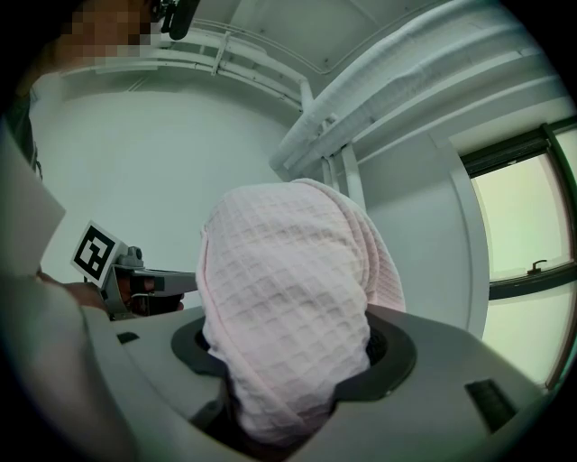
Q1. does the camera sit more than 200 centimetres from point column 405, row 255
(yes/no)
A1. No.

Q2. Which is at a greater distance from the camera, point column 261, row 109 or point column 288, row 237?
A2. Point column 261, row 109.

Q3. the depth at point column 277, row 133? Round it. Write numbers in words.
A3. One hundred twenty-four centimetres.

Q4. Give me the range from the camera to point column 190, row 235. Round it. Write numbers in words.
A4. Seventy-one centimetres.

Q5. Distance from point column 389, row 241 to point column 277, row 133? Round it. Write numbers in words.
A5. One hundred forty-two centimetres.

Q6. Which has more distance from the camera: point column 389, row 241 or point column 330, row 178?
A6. Point column 330, row 178.

